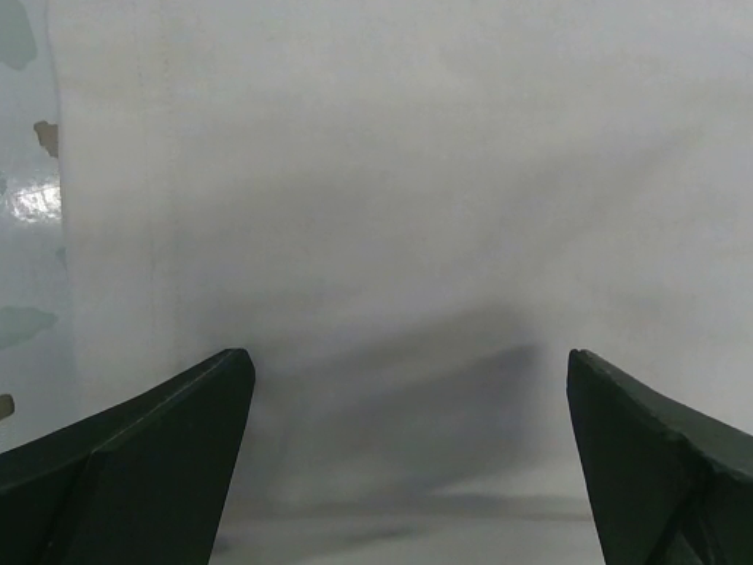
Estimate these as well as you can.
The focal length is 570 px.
How much more forward travel do the fingers need to be level with the white cloth @ (404, 155)? I need it in cm. Number only. 4.6
